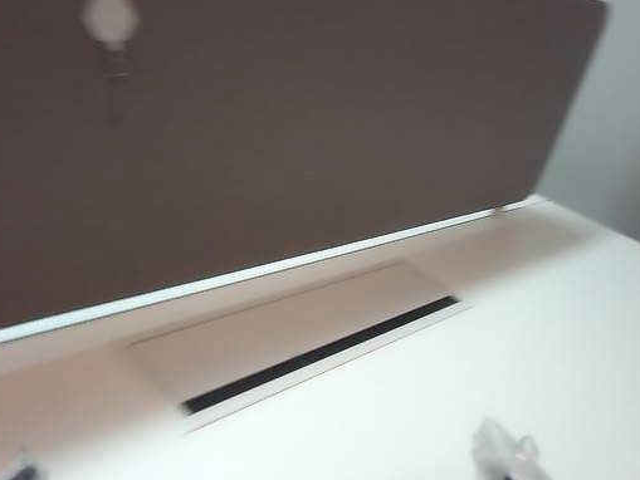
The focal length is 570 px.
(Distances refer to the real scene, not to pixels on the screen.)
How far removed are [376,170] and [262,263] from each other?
0.17 metres

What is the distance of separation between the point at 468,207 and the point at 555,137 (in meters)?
0.22

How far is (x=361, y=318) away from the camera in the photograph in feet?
1.91

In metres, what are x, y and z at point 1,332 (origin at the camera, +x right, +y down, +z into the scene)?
(-0.250, 0.073, 0.447)

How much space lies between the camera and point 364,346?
540mm

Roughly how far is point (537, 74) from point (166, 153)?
564mm

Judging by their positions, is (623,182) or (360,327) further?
(623,182)

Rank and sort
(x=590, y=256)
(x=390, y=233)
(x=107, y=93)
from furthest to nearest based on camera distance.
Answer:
(x=590, y=256) > (x=390, y=233) > (x=107, y=93)

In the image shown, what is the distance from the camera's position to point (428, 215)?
0.78 meters

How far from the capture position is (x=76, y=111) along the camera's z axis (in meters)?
0.38

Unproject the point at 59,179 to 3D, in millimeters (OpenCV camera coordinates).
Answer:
(-179, -42, 394)

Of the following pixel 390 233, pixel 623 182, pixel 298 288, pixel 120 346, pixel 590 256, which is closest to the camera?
pixel 120 346

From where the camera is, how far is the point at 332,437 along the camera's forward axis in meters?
0.43

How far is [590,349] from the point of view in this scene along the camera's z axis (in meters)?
0.63

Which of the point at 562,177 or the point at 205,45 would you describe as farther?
the point at 562,177

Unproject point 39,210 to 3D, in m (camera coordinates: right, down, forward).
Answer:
(-0.194, -0.020, 0.395)

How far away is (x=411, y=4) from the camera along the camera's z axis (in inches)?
21.77

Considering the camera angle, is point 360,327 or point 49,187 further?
point 360,327

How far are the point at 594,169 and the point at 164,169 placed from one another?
992 millimetres

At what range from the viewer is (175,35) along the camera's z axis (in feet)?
1.32

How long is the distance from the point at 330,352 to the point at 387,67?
286 millimetres

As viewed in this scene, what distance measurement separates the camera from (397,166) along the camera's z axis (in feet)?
2.21

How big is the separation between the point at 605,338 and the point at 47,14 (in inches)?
24.84
